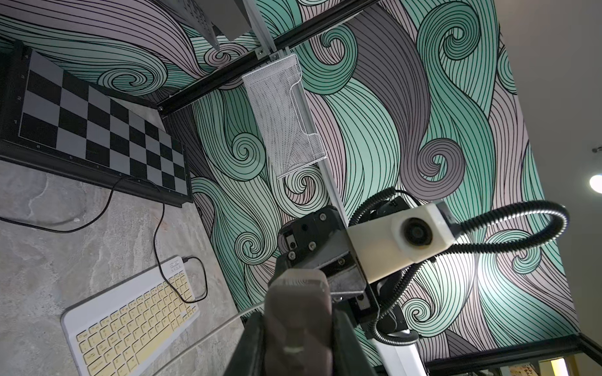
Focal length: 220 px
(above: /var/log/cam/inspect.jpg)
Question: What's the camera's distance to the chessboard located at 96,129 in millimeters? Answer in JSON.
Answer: {"value_mm": 409}

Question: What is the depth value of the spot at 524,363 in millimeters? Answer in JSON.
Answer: {"value_mm": 632}

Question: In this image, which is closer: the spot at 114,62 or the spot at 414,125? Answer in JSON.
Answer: {"value": "spot at 114,62"}

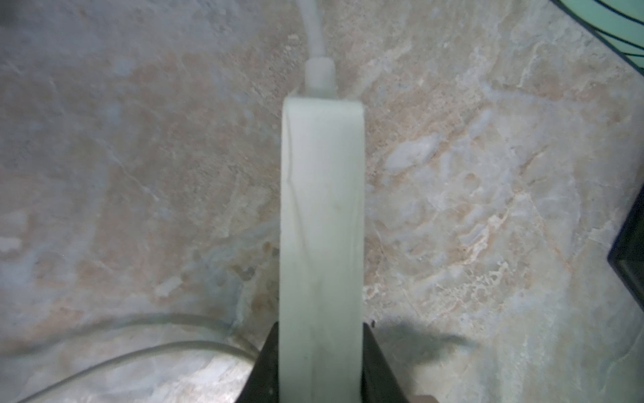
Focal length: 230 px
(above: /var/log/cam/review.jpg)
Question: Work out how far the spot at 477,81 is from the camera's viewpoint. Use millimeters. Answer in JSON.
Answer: {"value_mm": 137}

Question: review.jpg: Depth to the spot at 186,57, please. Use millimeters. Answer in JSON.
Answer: {"value_mm": 98}

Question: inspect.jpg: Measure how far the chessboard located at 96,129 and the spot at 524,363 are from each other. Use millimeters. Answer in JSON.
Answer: {"value_mm": 1193}

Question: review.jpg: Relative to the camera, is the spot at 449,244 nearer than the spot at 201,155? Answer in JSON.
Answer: {"value": false}

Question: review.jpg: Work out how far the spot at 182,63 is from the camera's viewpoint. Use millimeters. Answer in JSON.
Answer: {"value_mm": 97}

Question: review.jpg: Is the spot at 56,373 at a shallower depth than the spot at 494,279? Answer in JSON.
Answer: {"value": true}

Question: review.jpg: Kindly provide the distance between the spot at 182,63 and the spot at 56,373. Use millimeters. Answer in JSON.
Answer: {"value_mm": 126}

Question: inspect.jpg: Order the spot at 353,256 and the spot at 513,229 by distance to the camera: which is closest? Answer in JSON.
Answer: {"value": "spot at 353,256"}

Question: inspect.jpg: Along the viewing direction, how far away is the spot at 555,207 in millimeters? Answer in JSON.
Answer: {"value_mm": 164}

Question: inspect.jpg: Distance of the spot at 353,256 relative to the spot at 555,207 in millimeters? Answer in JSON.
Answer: {"value_mm": 146}

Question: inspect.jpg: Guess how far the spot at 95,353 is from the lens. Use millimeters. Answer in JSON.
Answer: {"value_mm": 323}

